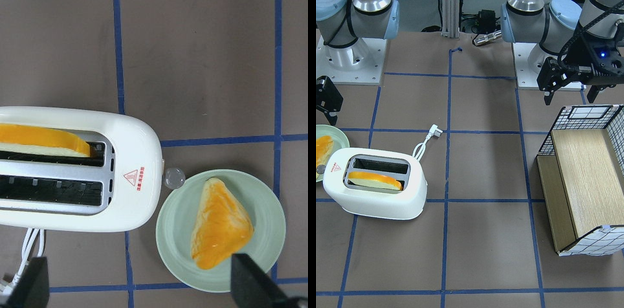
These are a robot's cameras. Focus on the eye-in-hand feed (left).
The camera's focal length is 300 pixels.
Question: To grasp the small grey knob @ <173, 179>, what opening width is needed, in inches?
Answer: Looks like 0.9in.

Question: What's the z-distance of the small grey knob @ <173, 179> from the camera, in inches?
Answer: The small grey knob @ <173, 179> sits about 12.7in away.

